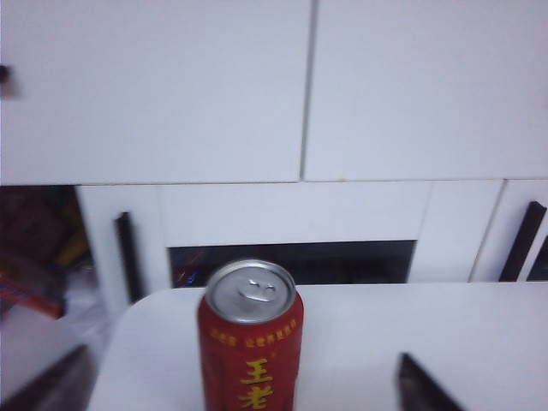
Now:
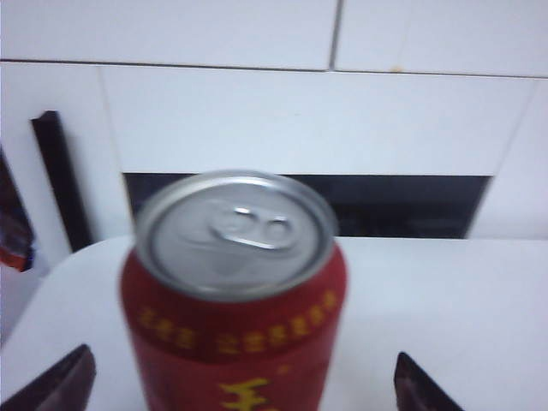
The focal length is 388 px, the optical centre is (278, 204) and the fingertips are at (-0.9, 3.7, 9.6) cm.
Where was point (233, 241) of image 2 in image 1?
[249, 298]
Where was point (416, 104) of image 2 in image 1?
[358, 199]
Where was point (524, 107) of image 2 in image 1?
[428, 197]
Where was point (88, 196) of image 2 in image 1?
[143, 262]
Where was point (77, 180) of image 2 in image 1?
[137, 253]
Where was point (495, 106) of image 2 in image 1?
[409, 198]
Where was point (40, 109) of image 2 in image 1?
[118, 211]
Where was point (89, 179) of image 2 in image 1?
[144, 252]
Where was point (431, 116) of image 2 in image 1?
[368, 205]
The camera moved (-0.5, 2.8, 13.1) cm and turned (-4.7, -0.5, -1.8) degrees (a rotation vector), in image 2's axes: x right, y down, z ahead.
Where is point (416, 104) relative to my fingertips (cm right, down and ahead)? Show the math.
Same point in image 1: (358, 199)
Lens distortion: small
Without the rotation = (358, 199) rotated by (4.7, 0.5, 1.8) degrees = (362, 170)
Disparity in y = 170 - 104 = 66 px
Pixels from centre = 170 - 204 = -34 px
Depth = (focal length × move down - pixels from centre × move ahead) / disparity = (388 × 2.8 - (-34) × 13.1) / 66 = (1086.4 - (-445.4)) / 66 = 1531.8 / 66 = 23.2 cm
Right of the camera = (x - centre x) × depth / focal length = (416 - 278) × 23.2 / 388 = 8.3 cm
Down from the camera = (y - centre y) × depth / focal length = (104 - 204) × 23.2 / 388 = -6.0 cm
Offset = (right, down, depth) - fingertips = (8.3, -6.0, 23.2) - (-0.9, 3.7, 9.6) = (9.2, -9.7, 13.6) cm
Between the fingers? no
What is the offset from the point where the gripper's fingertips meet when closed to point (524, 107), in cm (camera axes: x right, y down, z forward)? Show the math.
Same point in image 1: (428, 197)
Lens distortion: small
Without the rotation = (428, 197) rotated by (4.7, 0.5, 1.8) degrees = (433, 170)
Disparity in x = 433 - 524 = -91 px
Pixels from centre = 433 - 278 = 155 px
Depth = (focal length × move right - pixels from centre × move ahead) / disparity = (388 × (-0.5) - 155 × 13.1) / (-91) = (-194 - 2030.5) / (-91) = -2224.5 / (-91) = 24.4 cm
Right of the camera ≈ 15.3 cm
Down from the camera ≈ -6.0 cm
Offset = (right, down, depth) - fingertips = (15.3, -6.0, 24.4) - (-0.9, 3.7, 9.6) = (16.2, -9.7, 14.8) cm
Between the fingers? no
